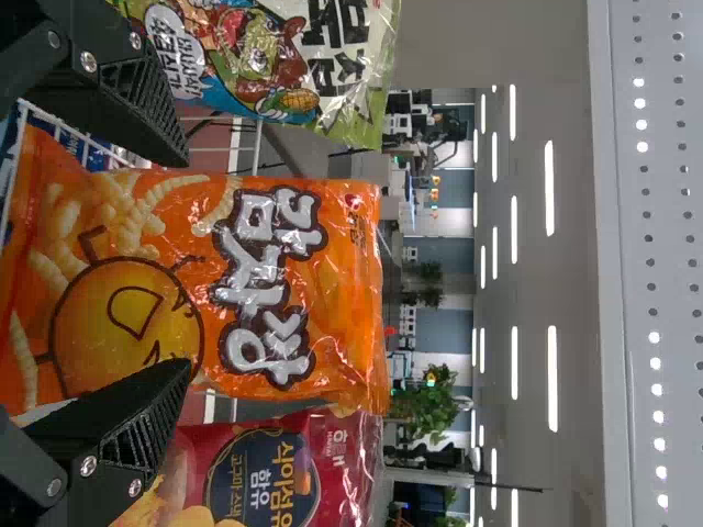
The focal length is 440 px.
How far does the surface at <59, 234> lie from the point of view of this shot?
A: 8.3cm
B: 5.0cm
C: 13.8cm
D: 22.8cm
D

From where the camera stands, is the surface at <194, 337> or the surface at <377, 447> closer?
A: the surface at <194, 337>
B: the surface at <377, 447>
A

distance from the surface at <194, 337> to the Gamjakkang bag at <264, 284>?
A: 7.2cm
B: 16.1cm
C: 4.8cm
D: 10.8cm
C

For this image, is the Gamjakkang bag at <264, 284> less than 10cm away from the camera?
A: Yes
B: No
B

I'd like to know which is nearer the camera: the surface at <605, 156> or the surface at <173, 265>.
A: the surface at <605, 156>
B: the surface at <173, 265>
B

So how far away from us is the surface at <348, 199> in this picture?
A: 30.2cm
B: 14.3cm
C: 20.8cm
A

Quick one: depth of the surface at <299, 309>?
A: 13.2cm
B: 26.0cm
B

